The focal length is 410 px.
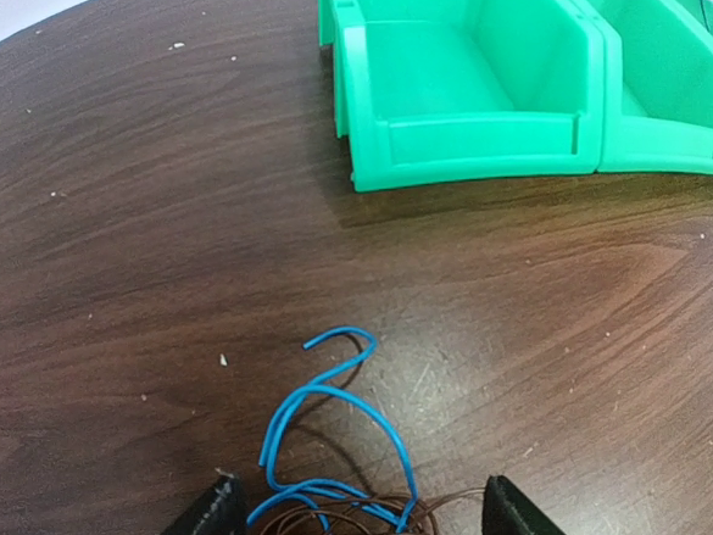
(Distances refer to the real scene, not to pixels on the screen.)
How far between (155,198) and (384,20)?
0.200 m

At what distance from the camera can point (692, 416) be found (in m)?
0.147

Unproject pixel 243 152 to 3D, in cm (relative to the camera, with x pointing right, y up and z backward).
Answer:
(-5.9, 6.0, -20.5)

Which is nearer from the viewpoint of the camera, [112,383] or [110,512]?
[110,512]

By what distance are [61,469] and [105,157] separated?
169 mm

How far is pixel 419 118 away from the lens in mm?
157

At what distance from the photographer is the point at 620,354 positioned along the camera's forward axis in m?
0.161

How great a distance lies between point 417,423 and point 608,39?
19.0cm

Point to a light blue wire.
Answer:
(328, 390)

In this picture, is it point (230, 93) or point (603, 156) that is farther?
point (230, 93)

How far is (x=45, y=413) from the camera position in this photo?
140 millimetres

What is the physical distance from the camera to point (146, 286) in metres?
0.169

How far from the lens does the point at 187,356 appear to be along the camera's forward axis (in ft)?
0.514

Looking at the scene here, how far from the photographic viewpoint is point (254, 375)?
6.07 inches

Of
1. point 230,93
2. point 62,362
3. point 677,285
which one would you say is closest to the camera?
point 62,362

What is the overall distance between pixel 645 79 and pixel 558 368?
23.3 centimetres

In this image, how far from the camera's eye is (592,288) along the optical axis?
0.579 feet

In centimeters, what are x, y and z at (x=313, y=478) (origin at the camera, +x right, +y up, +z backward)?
(-1.6, -7.8, -13.8)
